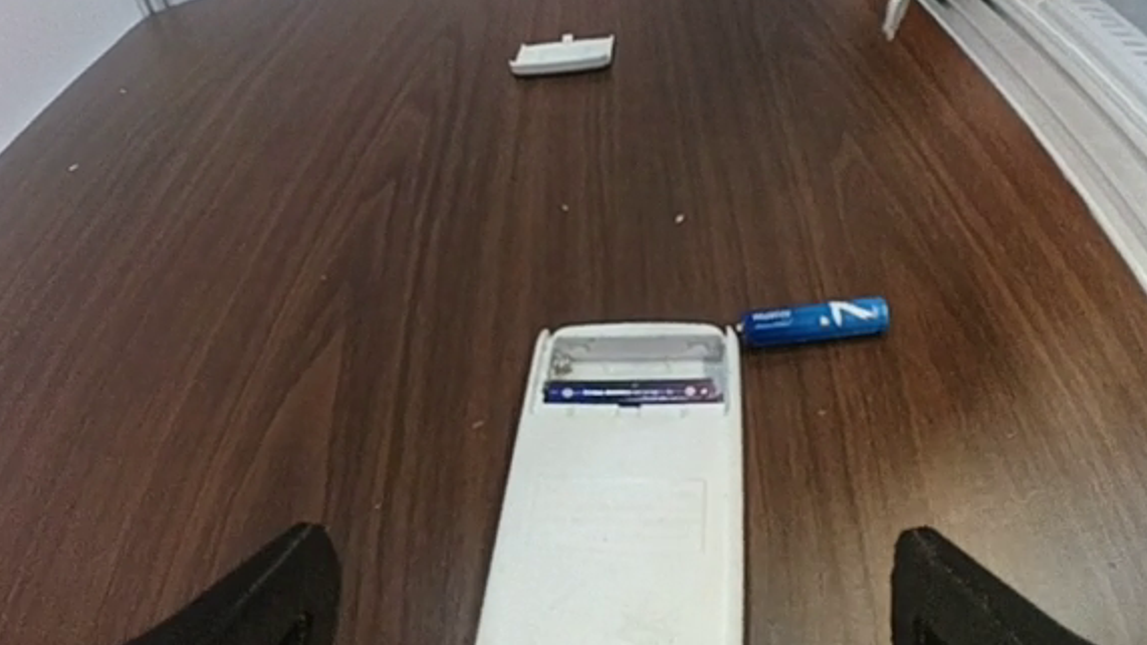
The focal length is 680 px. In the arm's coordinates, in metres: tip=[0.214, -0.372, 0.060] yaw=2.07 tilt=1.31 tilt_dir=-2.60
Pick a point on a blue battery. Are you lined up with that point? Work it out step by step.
Blue battery: at (840, 318)
Spot straight below the gripper: (641, 634)
Offset right in the picture ~ 0.056 m
Offset up in the picture ~ 0.083 m
Picture right, in the arm's axes = (cos(yaw), sin(yaw)) = (cos(2.07), sin(2.07)) = (-0.479, 0.878)
Picture up, in the arm's axes = (-sin(yaw), cos(yaw)) = (-0.878, -0.479)
Move = offset right * picture right + offset up * picture up = 0.056 * (-0.479, 0.878) + 0.083 * (-0.878, -0.479) = (-0.100, 0.009) m
Goal = tip + move = (0.214, -0.372) + (-0.100, 0.009) = (0.114, -0.363) m
Length of the move = sqrt((-0.100)**2 + 0.009**2) = 0.100 m
Lined up (within 0.02 m)? 0.100 >= 0.02, so no
